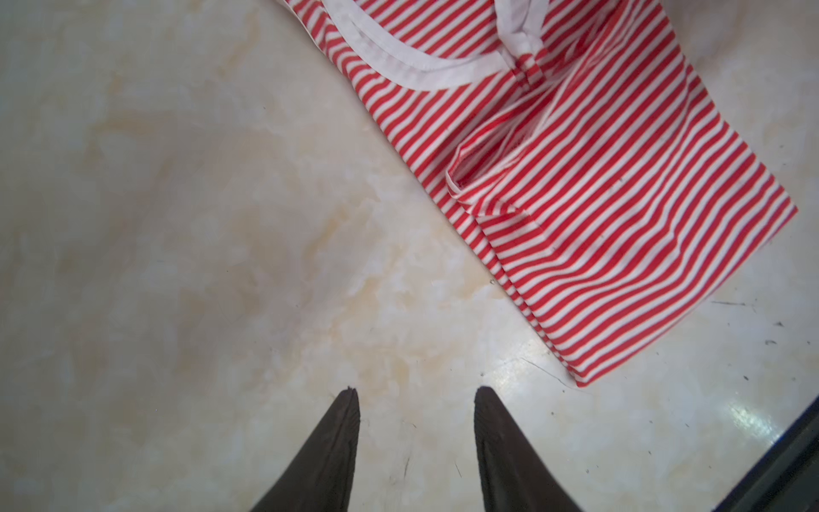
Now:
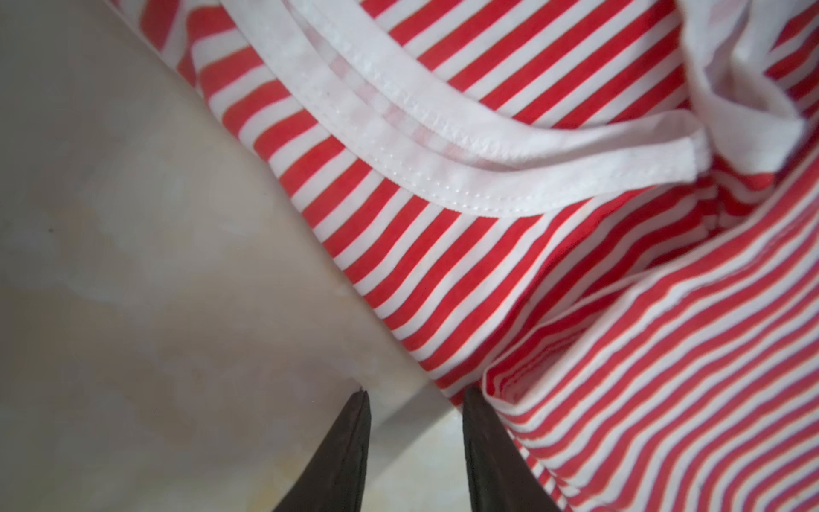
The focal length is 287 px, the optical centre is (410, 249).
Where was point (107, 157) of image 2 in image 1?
[279, 83]
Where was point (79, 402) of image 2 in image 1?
[258, 177]
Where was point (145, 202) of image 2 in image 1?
[289, 98]
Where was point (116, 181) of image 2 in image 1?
[281, 91]
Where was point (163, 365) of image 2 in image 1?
[289, 161]
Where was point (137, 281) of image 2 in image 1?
[283, 127]
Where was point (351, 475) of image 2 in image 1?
on the gripper
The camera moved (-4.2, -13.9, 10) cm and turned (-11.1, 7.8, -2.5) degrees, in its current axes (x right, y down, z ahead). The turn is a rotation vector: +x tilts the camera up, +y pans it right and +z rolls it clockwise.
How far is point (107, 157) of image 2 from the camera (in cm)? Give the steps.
In image 1: (279, 83)
Lens distortion: small, but non-square pixels can throw off triangulation
Depth ≈ 7.5 cm
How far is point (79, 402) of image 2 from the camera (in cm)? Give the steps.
In image 1: (258, 177)
Lens distortion: small, but non-square pixels can throw off triangulation
Depth ≈ 8.5 cm
